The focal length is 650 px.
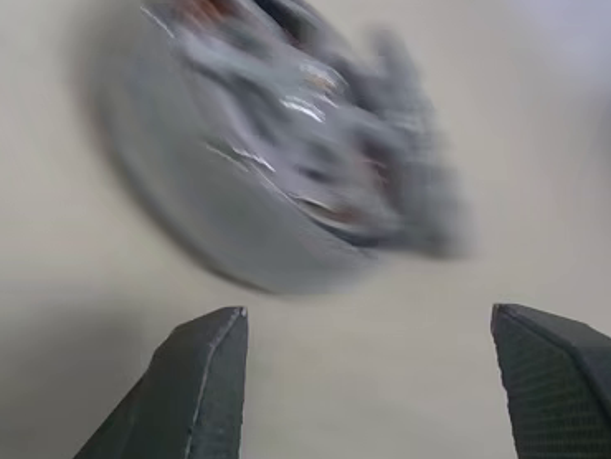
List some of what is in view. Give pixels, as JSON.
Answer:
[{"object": "housing", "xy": [251, 137]}]

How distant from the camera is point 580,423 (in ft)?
0.233

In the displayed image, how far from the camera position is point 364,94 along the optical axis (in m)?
0.216

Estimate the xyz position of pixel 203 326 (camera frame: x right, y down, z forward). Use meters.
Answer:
(-0.014, 0.013, 0.088)

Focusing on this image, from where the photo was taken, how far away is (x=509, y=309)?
3.86 inches

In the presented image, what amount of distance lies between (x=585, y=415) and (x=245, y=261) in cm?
10.6

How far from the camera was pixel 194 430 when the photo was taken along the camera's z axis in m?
0.067

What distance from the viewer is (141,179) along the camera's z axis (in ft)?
0.530

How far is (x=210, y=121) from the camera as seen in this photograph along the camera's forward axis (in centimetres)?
14.9

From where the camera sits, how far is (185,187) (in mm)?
156

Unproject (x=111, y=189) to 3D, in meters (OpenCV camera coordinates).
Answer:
(-0.046, -0.010, 0.155)

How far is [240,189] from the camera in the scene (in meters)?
0.151
